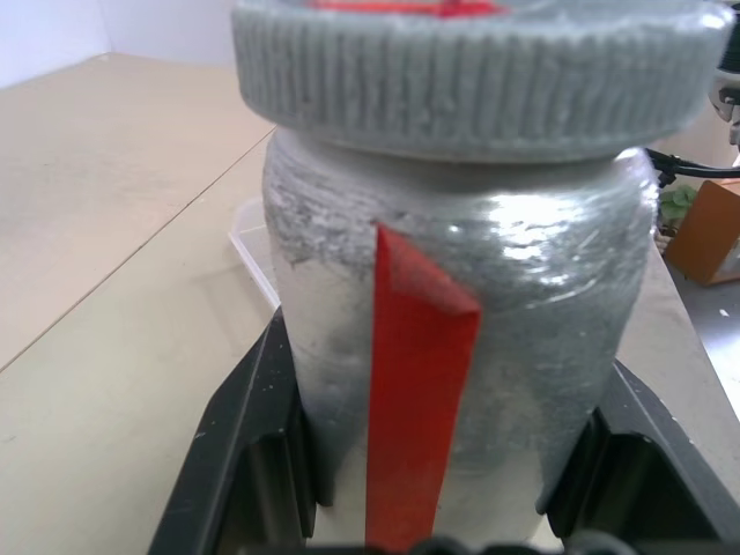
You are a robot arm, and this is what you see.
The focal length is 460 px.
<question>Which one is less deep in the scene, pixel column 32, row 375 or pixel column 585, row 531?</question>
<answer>pixel column 585, row 531</answer>
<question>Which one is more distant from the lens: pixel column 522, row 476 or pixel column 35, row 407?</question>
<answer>pixel column 35, row 407</answer>
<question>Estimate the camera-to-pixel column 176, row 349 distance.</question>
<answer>21.8 centimeters</answer>
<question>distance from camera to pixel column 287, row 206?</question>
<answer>5.8 centimeters</answer>
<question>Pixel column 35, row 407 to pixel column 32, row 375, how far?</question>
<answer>2.2 centimeters</answer>
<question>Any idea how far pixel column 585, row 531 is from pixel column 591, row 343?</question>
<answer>3.2 centimeters</answer>
